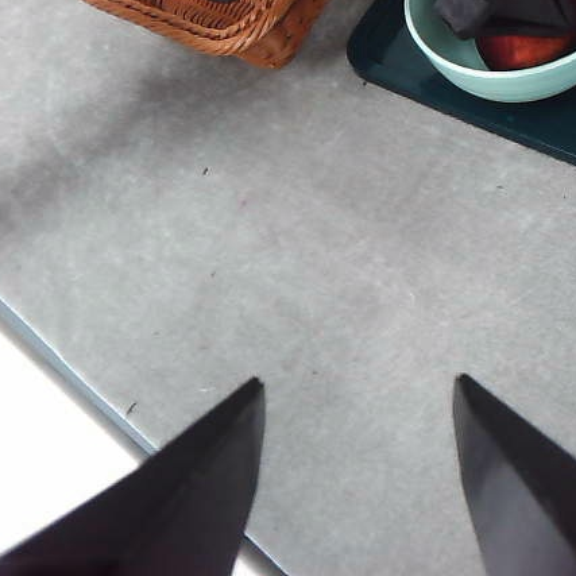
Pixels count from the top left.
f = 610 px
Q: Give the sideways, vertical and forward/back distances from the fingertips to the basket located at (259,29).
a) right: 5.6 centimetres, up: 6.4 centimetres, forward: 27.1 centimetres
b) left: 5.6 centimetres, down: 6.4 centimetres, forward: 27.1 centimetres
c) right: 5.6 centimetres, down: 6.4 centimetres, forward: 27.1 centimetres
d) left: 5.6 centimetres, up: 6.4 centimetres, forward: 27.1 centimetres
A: d) left: 5.6 centimetres, up: 6.4 centimetres, forward: 27.1 centimetres
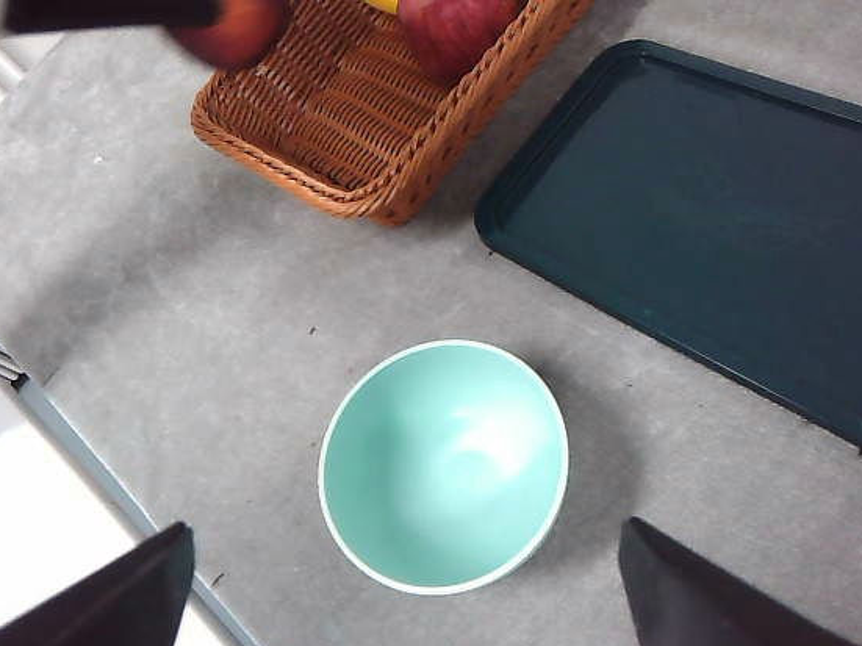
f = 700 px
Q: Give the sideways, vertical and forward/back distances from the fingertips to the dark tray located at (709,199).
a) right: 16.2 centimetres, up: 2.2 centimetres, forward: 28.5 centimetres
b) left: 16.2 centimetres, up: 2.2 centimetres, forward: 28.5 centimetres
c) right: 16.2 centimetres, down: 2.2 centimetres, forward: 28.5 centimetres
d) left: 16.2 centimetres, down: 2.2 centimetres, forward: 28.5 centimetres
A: a) right: 16.2 centimetres, up: 2.2 centimetres, forward: 28.5 centimetres
